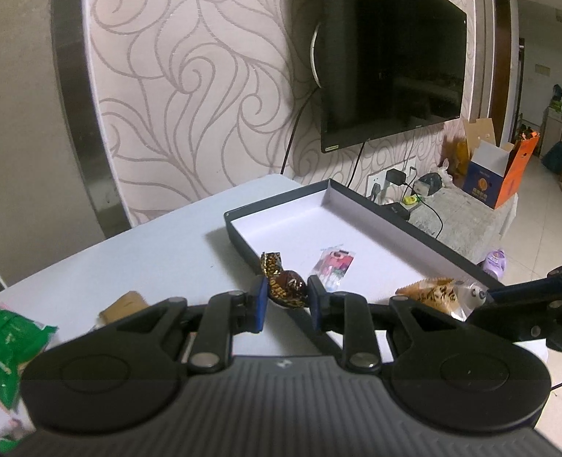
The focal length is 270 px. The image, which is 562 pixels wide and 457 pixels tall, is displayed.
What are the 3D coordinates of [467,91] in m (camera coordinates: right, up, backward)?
(1.104, 0.792, -1.171)

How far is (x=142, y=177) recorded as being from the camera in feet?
1.60

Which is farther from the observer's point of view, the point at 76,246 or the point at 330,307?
the point at 76,246

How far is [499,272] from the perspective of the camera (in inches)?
47.96

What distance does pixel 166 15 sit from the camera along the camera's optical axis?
35.0 cm

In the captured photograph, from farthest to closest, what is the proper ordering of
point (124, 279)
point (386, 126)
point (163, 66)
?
point (386, 126)
point (163, 66)
point (124, 279)

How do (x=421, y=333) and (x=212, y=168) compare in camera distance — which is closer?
(x=421, y=333)

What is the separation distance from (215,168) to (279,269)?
1.510 feet

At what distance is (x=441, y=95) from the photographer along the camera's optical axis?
2.767ft

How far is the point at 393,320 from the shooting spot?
3.31 inches

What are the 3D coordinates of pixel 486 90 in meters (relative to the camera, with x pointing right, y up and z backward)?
(1.310, 0.859, -1.185)

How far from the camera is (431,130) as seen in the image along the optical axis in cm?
106.6

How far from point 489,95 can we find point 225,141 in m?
1.76

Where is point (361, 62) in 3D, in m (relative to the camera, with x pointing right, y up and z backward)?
(0.197, 0.403, -0.552)

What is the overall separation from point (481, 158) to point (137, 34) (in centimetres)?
139.7

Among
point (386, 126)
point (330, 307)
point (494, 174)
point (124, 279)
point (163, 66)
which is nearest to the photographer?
point (330, 307)

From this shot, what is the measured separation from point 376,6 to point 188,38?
47.0 cm

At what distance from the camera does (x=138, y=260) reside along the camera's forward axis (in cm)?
33.1

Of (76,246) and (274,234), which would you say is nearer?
(274,234)

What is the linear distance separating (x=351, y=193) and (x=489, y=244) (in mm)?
1138

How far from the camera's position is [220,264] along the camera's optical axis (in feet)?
1.06

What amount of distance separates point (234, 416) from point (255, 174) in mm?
627

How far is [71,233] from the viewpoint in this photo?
15.44 inches
